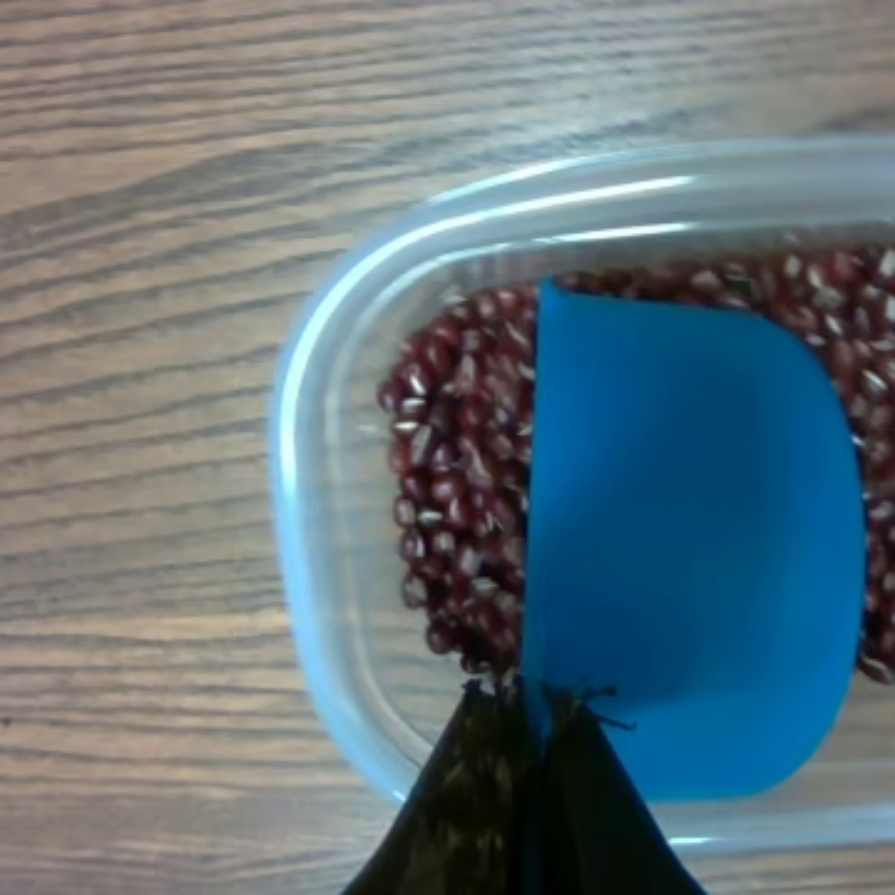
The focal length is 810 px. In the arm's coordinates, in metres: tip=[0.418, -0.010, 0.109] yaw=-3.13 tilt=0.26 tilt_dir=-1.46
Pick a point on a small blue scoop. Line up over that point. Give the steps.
Small blue scoop: pixel (697, 533)
Where the gripper would land: (560, 500)
Error right in the image ≈ 0.020 m
Error up in the image ≈ 0.019 m, after correcting for the viewing angle (in raw pixels, the point is below the landing spot)
Image right, in the arm's axes = (cos(yaw), sin(yaw)) = (cos(-3.13), sin(-3.13)) = (-1.000, -0.012)
Image up, in the arm's axes = (-sin(yaw), cos(yaw)) = (0.012, -1.000)
Move = error right × image right + error up × image up = 0.020 × (-1.000, -0.012) + 0.019 × (0.012, -1.000) = (-0.020, -0.019) m
Goal = tip + move = (0.418, -0.010) + (-0.020, -0.019) = (0.398, -0.029) m
Distance to move = √((-0.020)² + (-0.019)²) = 0.028 m
Lined up before moving (within 0.02 m)? 0.028 ≥ 0.02, so no
